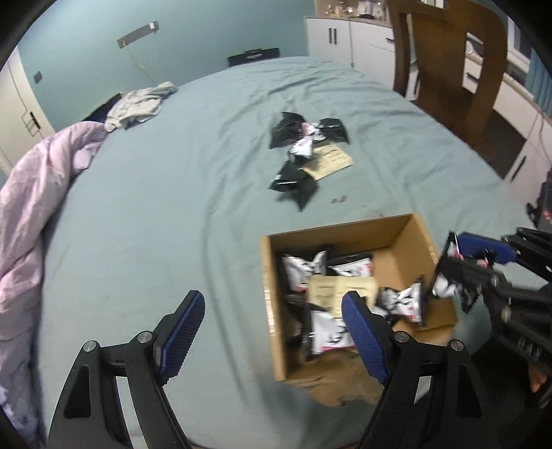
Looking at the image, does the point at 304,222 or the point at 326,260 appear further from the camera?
the point at 304,222

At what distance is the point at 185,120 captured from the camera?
49.5cm

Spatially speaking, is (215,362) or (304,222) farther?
(304,222)

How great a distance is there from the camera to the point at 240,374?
0.197m

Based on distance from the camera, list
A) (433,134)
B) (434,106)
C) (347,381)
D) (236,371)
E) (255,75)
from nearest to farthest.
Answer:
1. (347,381)
2. (236,371)
3. (433,134)
4. (434,106)
5. (255,75)

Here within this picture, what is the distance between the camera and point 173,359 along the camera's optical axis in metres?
0.068

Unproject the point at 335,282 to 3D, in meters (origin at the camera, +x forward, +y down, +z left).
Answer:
(0.214, 0.049, -0.064)

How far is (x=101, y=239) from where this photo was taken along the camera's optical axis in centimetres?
31.2

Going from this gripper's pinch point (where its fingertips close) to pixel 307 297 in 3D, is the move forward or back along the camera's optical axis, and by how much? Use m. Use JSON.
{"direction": "forward", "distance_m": 0.064}

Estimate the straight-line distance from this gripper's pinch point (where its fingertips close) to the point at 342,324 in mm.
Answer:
83

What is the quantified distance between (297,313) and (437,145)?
1.554ft

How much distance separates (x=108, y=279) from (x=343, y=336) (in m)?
0.350

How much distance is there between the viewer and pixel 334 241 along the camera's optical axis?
8.81 inches

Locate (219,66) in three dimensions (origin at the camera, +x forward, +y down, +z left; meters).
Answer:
(1.275, -1.359, 0.439)

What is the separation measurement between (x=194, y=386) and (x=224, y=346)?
0.066 metres

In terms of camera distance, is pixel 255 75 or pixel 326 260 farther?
pixel 255 75

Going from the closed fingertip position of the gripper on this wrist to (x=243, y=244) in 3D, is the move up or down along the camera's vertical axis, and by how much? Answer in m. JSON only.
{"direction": "up", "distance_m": 0.023}

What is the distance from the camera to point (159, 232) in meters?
0.302

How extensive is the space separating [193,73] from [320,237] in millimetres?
1795

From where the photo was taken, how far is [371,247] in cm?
25.0

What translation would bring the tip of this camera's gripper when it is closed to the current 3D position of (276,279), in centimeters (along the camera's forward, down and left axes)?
(7.3, 0.8, -0.2)

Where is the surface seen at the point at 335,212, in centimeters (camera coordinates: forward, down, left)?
(29.2, -3.2, -8.7)

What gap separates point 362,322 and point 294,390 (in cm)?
16.1

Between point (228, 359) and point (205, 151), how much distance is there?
371 mm

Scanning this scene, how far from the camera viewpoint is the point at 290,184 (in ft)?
0.944

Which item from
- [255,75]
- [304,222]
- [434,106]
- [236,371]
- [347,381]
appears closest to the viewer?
[347,381]

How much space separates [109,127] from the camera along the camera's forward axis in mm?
599
